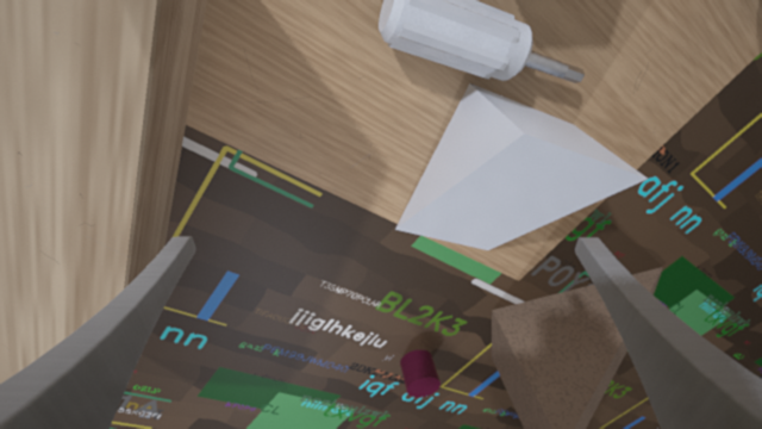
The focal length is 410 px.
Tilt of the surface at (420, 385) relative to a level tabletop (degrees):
2
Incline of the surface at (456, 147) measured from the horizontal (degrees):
90
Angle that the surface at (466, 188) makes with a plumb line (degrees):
58
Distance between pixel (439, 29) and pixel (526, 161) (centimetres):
6.1
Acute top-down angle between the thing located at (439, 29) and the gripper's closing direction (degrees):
19
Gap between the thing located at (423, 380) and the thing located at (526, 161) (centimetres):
10.1
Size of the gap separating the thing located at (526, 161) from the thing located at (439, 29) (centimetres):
0.7
